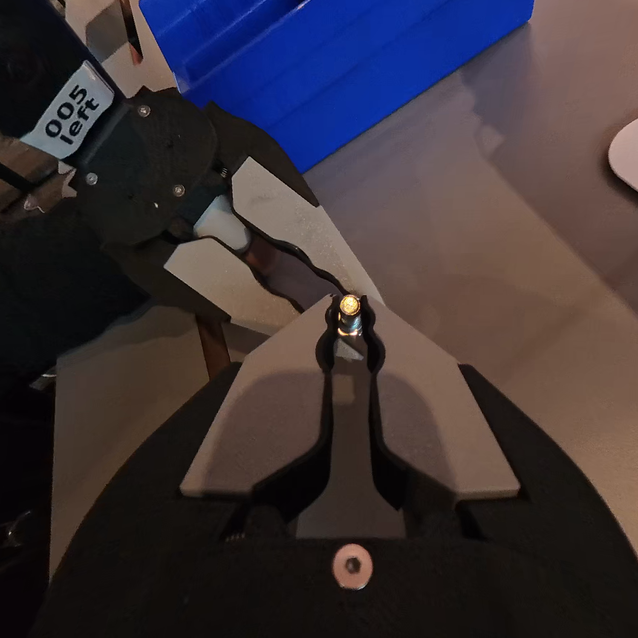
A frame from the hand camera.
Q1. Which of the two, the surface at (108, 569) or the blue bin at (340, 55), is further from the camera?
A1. The blue bin at (340, 55)

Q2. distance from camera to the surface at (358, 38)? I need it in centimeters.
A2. 23.4 centimeters

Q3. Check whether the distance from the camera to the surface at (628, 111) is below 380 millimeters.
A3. Yep

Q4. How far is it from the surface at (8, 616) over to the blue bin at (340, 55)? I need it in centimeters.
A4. 49.4 centimeters

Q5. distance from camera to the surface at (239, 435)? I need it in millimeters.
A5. 75 millimeters

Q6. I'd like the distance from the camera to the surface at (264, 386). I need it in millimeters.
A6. 88 millimeters

